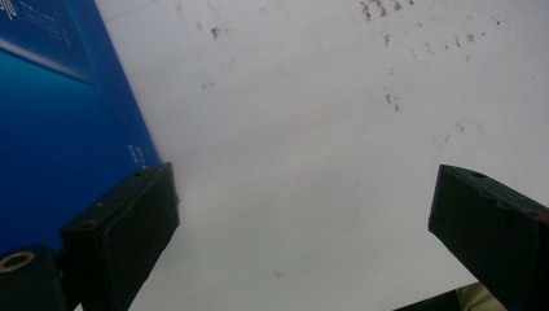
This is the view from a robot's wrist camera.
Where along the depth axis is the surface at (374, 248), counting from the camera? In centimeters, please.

about 22.6 cm

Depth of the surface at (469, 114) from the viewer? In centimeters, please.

about 21.7 cm

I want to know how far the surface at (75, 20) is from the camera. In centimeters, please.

about 18.3 cm

